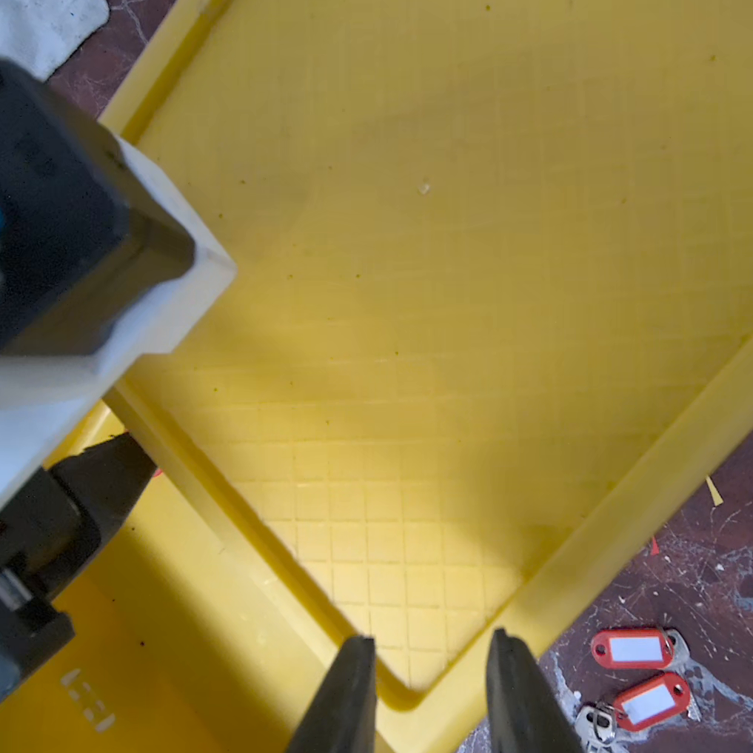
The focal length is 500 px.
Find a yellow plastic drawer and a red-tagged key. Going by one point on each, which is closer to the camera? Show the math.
Yellow plastic drawer: pixel (561, 167), depth ≈ 12.1 cm
Red-tagged key: pixel (660, 697), depth ≈ 31.3 cm
Depths: 12.1 < 31.3
Closer: yellow plastic drawer
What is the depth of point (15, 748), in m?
0.182
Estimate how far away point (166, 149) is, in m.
0.146
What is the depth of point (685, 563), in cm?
31.5
